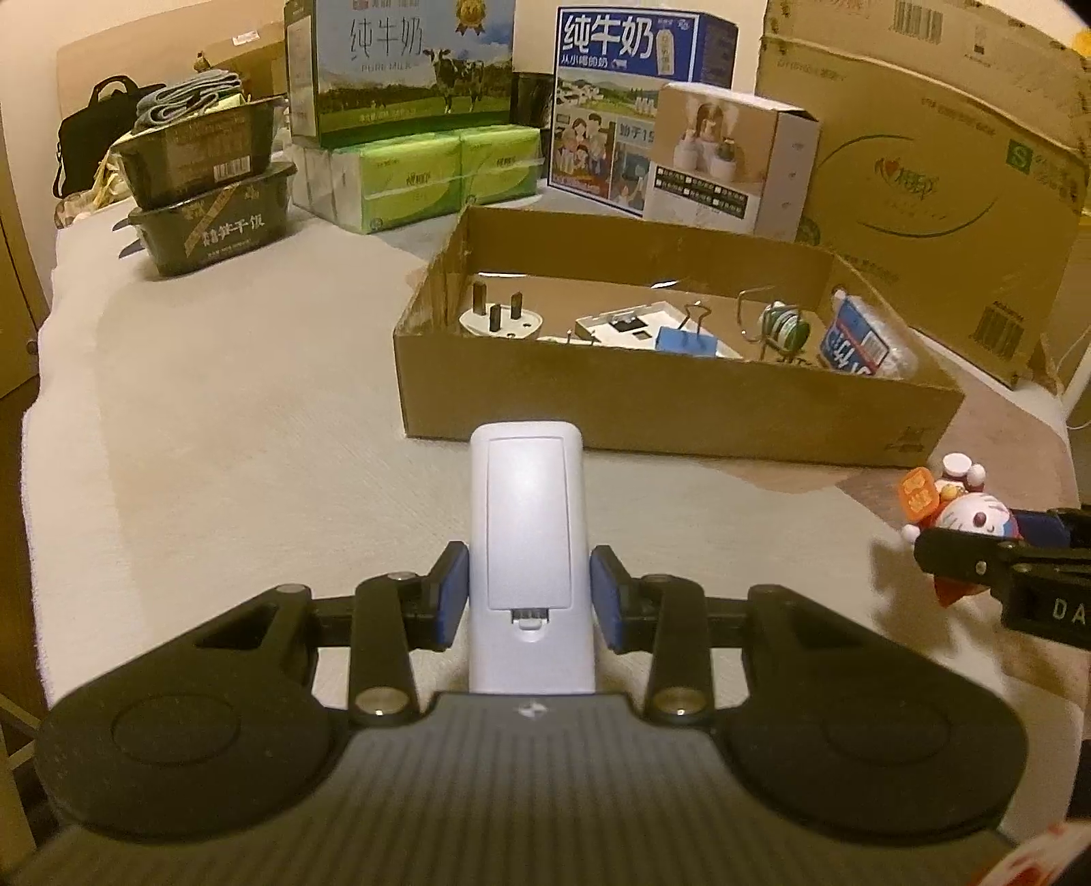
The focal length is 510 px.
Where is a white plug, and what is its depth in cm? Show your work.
Location: (490, 318)
Endpoints: (471, 306), (541, 325)
Apparent size = √((541 - 471)² + (325 - 306)²) = 73 px
Physical size ≈ 4.8 cm
Depth = focal length × physical size / apparent size = 510 × 4.8 / 73 = 33.5 cm
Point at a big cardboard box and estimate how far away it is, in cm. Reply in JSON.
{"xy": [895, 195], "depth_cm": 38.9}
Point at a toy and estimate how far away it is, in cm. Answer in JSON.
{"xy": [956, 499], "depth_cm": 16.1}
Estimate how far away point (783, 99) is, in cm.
42.8
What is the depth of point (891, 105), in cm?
33.9
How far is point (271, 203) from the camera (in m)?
0.477
